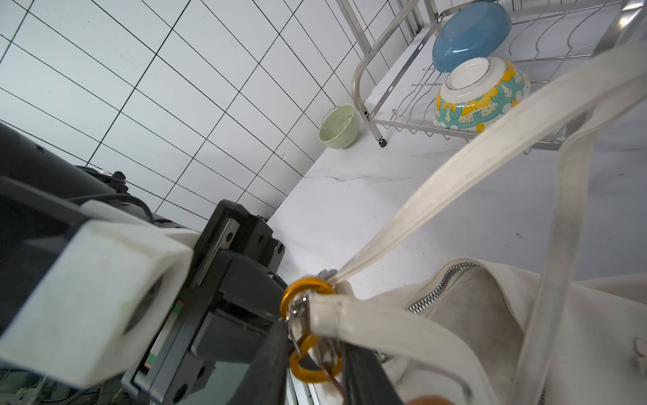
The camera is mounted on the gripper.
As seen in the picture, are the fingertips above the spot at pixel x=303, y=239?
No
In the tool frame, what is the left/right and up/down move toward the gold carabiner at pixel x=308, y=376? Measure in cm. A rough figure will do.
Left: 0 centimeters and down: 2 centimeters
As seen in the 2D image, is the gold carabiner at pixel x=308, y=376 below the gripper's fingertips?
Yes
